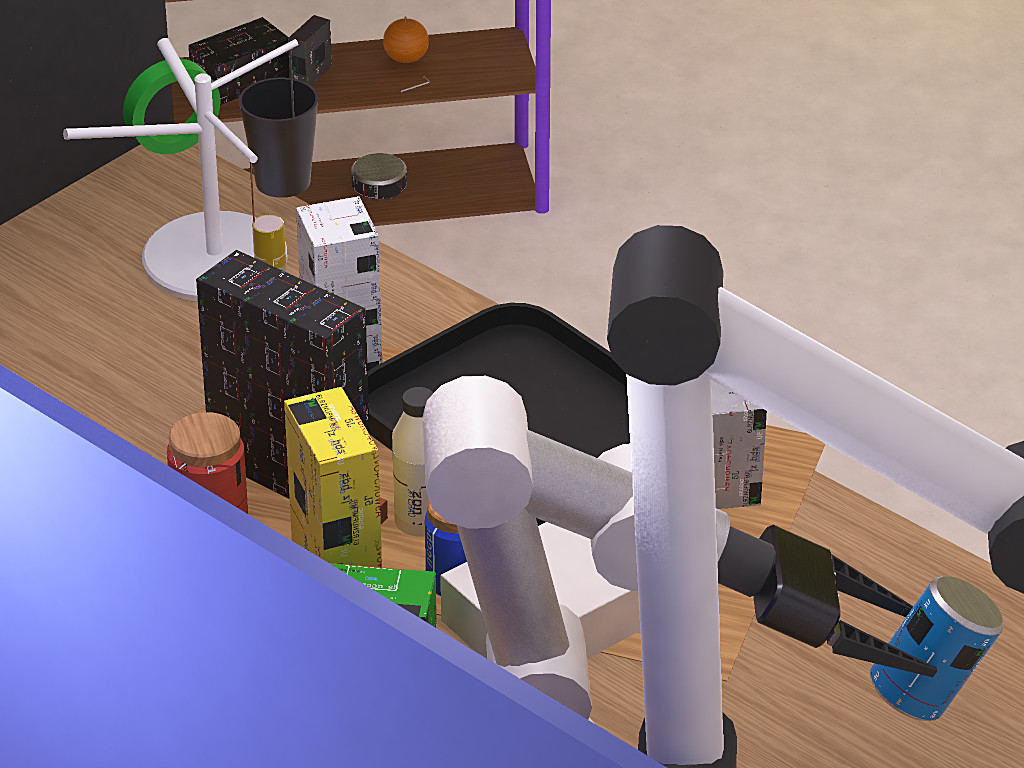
[request] Does the can at pixel [940, 642] appear closer to the camera than the cup at pixel [280, 134] in this picture?
[reply] yes
[request] How far off is the battery at pixel [270, 241] from whoever took this picture?
[reply] From the look of it, the battery at pixel [270, 241] is 3.32 meters from the camera.
[request] Tell me: the surface at [356, 506] or the surface at [427, 233], which is nearer the camera?
[reply] Between the surface at [356, 506] and the surface at [427, 233], the one more in the foreground is the surface at [356, 506].
[request] i need the depth for the box at pixel [333, 480]
[reply] The camera sees the box at pixel [333, 480] at a depth of 2.95 meters.
[request] I'd like to know the distance between the surface at [245, 165] and the can at pixel [940, 642].
[reply] Straight-line distance, the surface at [245, 165] to the can at pixel [940, 642]: 2.45 meters.
[request] How much distance separates the camera from the surface at [245, 165]?
[reply] From the look of it, the surface at [245, 165] is 5.01 meters from the camera.
[request] Depth of the surface at [170, 433] from the viewer?
[reply] Seen from the camera, the surface at [170, 433] lies at a depth of 3.07 meters.
[request] Which is closer to where the photo was taken from, the surface at [377, 199] or the surface at [501, 637]?
[reply] The surface at [377, 199] and the surface at [501, 637] differ in depth, and the closer of them is the surface at [501, 637].
